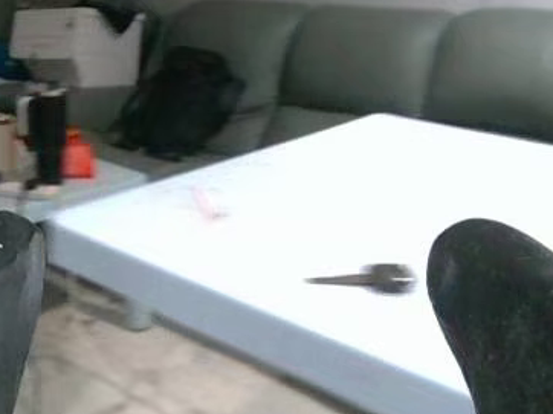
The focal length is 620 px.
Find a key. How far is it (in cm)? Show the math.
Position in the image: (387, 277)
Edges: (309, 279), (414, 279)
Span in pixels = 414 - 309 = 105 px
True span ≈ 7.4 cm
Depth = focal length · true span / span in pixels = 620 · 7.4 / 105 = 43.7 cm
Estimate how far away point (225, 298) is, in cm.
42.6
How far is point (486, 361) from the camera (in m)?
0.09
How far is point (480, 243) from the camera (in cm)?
9.2
